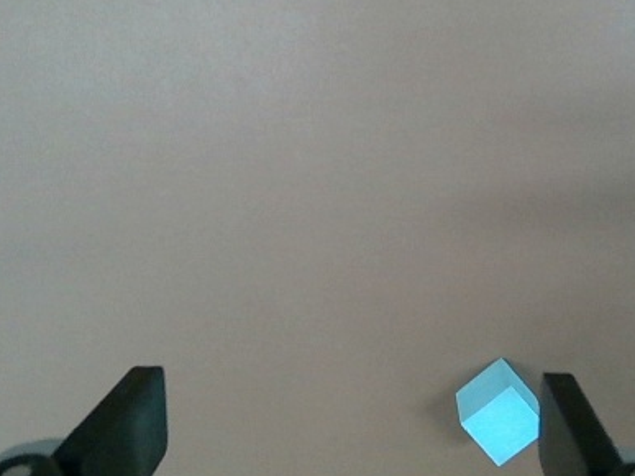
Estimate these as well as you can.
Looking at the picture, what's the actual width of the light blue cube? Reply in plain English.
Around 6.9 cm across.
What's the z-distance of the light blue cube from the camera? Reply in plain English.
The camera is 59.8 cm from the light blue cube.
